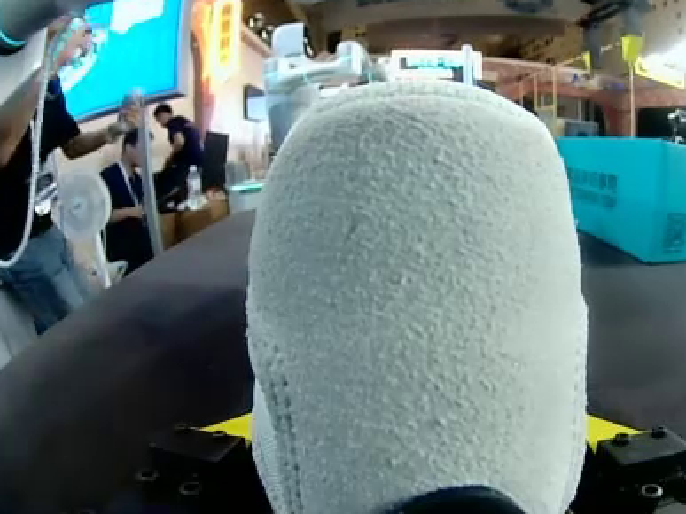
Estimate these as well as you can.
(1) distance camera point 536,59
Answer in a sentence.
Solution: From where the picture was taken, point 536,59 is about 5.45 meters away.
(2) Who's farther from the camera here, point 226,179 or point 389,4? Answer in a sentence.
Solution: Comparing point 389,4 and point 226,179, the more distant object is point 389,4.
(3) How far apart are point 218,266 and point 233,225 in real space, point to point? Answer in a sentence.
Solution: Point 218,266 and point 233,225 sit about 0.29 meters from each other.
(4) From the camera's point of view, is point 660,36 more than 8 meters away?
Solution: no
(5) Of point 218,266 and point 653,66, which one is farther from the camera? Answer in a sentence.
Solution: Depth comparison of point 653,66 and point 218,266: the farther is point 653,66.
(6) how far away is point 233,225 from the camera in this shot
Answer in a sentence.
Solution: The camera sees point 233,225 at a depth of 0.72 meters.
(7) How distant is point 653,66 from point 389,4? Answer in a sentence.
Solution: Going straight from point 389,4 to point 653,66 covers 4.55 meters.
